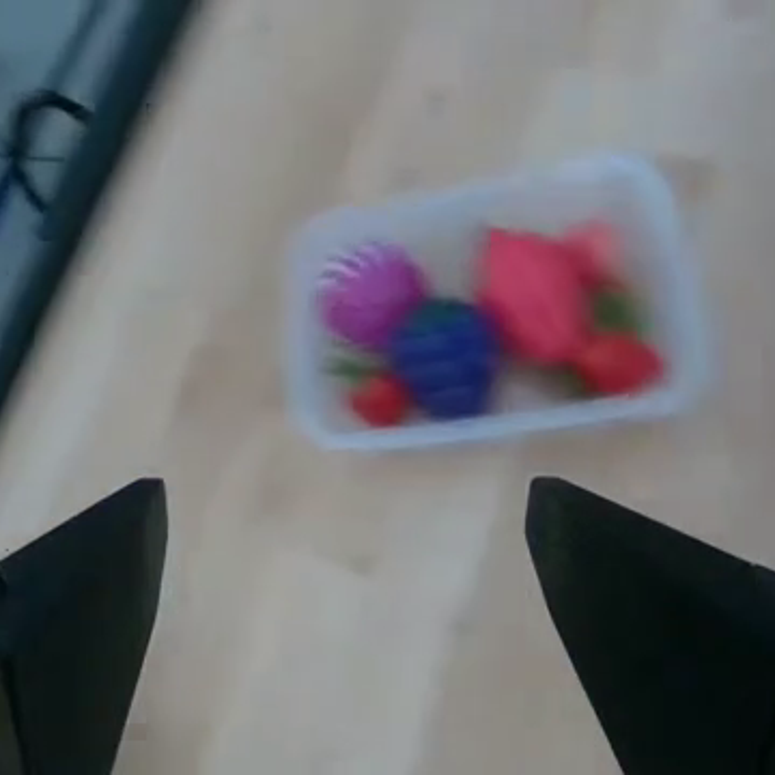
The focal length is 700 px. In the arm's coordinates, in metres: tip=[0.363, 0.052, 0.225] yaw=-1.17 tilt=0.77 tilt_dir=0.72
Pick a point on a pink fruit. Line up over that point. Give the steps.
Pink fruit: at (373, 289)
Going straight down, the gripper lands at: (464, 614)
Error right in the image ≈ -0.026 m
Error up in the image ≈ 0.147 m
Image right, in the arm's axes = (cos(yaw), sin(yaw)) = (cos(-1.17), sin(-1.17)) = (0.390, -0.921)
Image up, in the arm's axes = (-sin(yaw), cos(yaw)) = (0.921, 0.390)
Move = error right × image right + error up × image up = -0.026 × (0.390, -0.921) + 0.147 × (0.921, 0.390) = (0.125, 0.081) m
New position = tip + move = (0.363, 0.052) + (0.125, 0.081) = (0.488, 0.133) m
Distance to move = √(0.125² + 0.081²) = 0.149 m
Lined up to begin with (within 0.02 m)? 0.149 ≥ 0.02, so no
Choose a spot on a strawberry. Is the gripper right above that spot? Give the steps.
Strawberry: at (530, 293)
Going straight down, the gripper lands at: (464, 614)
Error right in the image ≈ 0.045 m
Error up in the image ≈ 0.132 m
Image right, in the arm's axes = (cos(yaw), sin(yaw)) = (cos(-1.17), sin(-1.17)) = (0.390, -0.921)
Image up, in the arm's axes = (-sin(yaw), cos(yaw)) = (0.921, 0.390)
Move = error right × image right + error up × image up = 0.045 × (0.390, -0.921) + 0.132 × (0.921, 0.390) = (0.139, 0.010) m
New position = tip + move = (0.363, 0.052) + (0.139, 0.010) = (0.502, 0.062) m
Distance to move = √(0.139² + 0.010²) = 0.139 m
Lined up (within 0.02 m)? 0.139 ≥ 0.02, so no
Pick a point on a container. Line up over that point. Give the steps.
Container: at (608, 186)
Going straight down, the gripper lands at: (464, 614)
Error right in the image ≈ 0.085 m
Error up in the image ≈ 0.180 m
Image right, in the arm's axes = (cos(yaw), sin(yaw)) = (cos(-1.17), sin(-1.17)) = (0.390, -0.921)
Image up, in the arm's axes = (-sin(yaw), cos(yaw)) = (0.921, 0.390)
Move = error right × image right + error up × image up = 0.085 × (0.390, -0.921) + 0.180 × (0.921, 0.390) = (0.199, -0.008) m
New position = tip + move = (0.363, 0.052) + (0.199, -0.008) = (0.562, 0.044) m
Distance to move = √(0.199² + (-0.008)²) = 0.199 m
Lined up to begin with (within 0.02 m)? 0.199 ≥ 0.02, so no
